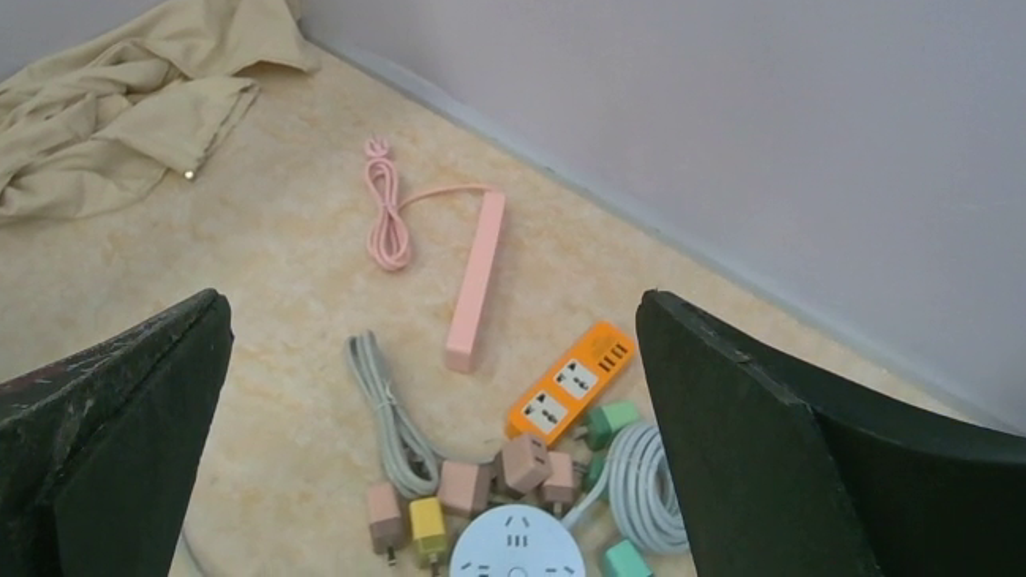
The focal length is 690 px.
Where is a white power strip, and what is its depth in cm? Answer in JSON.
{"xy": [514, 544], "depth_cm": 54.7}
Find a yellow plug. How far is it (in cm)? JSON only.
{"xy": [426, 509], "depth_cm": 56.9}
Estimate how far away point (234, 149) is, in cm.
90.7
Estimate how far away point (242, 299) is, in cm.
74.8
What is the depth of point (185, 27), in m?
0.994
